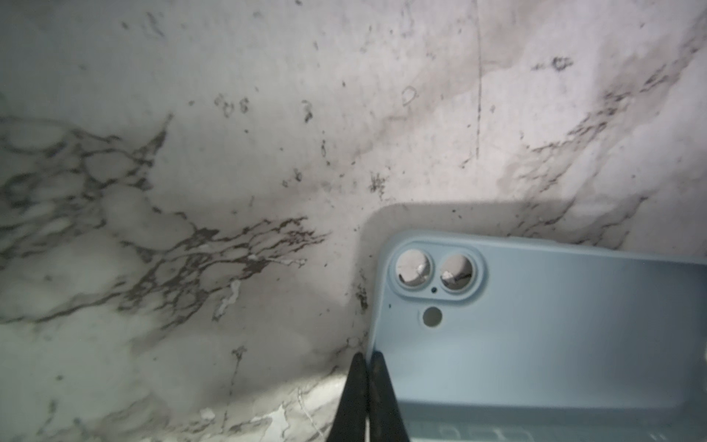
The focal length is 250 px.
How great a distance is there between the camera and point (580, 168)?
10.6 cm

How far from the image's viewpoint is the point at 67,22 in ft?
0.221

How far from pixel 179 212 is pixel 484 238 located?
0.360ft

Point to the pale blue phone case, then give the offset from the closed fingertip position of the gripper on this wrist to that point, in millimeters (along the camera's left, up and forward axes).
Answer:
[536, 325], offset (-77, 11, 14)

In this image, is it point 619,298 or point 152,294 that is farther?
point 619,298

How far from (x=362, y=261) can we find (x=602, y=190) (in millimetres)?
112

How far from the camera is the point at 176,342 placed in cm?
8.6

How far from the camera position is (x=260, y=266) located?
0.087 metres

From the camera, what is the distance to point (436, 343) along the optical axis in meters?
0.103

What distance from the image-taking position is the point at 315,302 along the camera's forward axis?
3.67 inches

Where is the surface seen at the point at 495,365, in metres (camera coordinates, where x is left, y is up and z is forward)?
(-0.058, -0.057, 0.109)

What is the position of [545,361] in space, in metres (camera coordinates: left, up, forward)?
(-0.083, -0.057, 0.112)

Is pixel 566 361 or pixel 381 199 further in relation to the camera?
pixel 566 361

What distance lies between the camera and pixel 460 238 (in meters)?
0.097

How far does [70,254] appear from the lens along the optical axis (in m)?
0.076

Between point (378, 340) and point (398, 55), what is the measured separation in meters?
0.098

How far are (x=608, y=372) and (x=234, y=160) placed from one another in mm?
185
